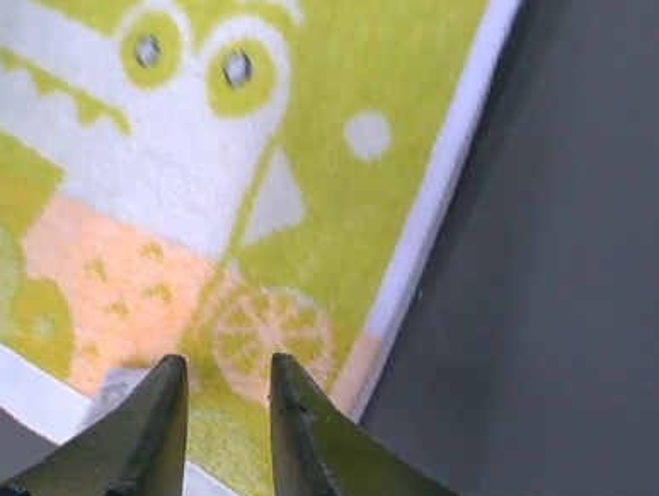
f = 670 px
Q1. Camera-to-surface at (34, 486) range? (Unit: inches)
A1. 2.8 in.

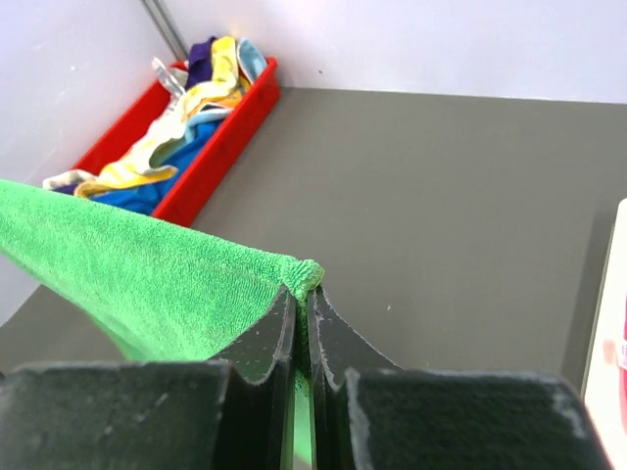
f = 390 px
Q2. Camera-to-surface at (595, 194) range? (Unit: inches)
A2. 18.2 in.

